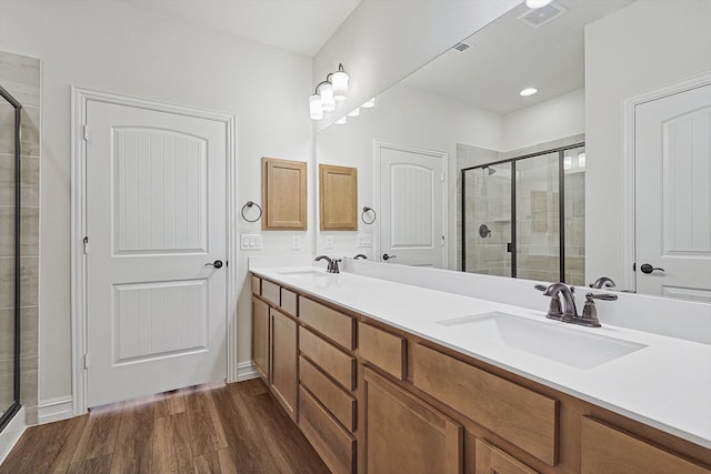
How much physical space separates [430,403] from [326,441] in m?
0.78

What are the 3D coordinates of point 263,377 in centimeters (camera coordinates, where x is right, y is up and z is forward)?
(-63, -97, 249)

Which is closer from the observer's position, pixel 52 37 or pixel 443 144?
pixel 443 144

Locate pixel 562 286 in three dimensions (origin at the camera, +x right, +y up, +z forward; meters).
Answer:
(0.66, -0.16, 1.16)

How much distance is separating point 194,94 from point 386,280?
1907mm

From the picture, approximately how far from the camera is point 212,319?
8.73 feet

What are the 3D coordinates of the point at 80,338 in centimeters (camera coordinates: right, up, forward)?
(-170, -62, 224)

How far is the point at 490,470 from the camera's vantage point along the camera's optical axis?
2.70ft

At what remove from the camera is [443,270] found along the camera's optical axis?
1.79m

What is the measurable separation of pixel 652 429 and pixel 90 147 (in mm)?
2858

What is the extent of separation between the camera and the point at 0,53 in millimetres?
2039

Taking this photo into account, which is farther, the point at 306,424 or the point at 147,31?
the point at 147,31

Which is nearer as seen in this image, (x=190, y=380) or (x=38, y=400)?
(x=38, y=400)

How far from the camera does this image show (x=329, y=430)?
1.55 meters

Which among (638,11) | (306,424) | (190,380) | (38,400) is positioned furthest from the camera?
(190,380)

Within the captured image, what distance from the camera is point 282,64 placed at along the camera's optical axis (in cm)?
295

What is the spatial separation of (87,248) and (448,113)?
2.28m

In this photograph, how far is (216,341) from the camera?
2.67 m

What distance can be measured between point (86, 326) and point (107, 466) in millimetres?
904

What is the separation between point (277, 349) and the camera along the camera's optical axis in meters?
2.21

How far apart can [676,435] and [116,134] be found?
9.47ft

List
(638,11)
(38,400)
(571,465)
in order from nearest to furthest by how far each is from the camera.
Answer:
1. (571,465)
2. (638,11)
3. (38,400)

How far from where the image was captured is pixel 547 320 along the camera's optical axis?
3.79 ft
